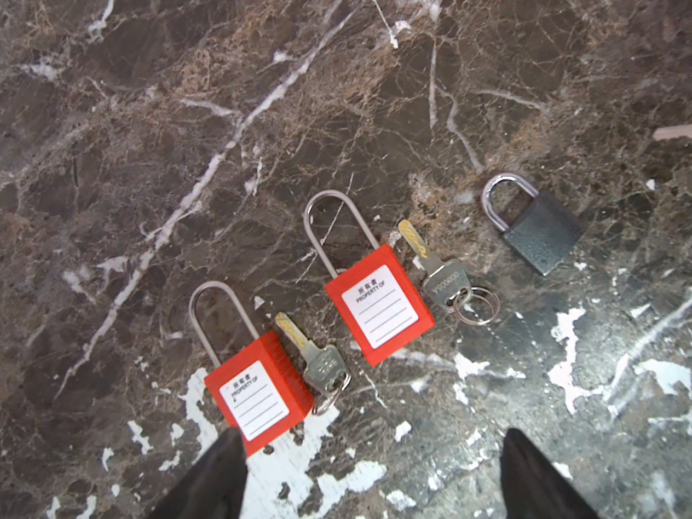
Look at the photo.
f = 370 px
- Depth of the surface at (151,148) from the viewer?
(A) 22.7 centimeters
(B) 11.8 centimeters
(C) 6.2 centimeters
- A
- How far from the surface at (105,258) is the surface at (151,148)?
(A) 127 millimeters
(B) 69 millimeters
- B
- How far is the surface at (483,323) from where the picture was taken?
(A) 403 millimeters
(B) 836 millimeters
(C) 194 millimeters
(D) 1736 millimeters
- C
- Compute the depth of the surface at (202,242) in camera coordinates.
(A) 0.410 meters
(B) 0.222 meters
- B
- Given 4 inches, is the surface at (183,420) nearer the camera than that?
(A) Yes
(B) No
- B
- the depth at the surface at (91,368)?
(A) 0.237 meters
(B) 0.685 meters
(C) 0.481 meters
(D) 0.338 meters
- A
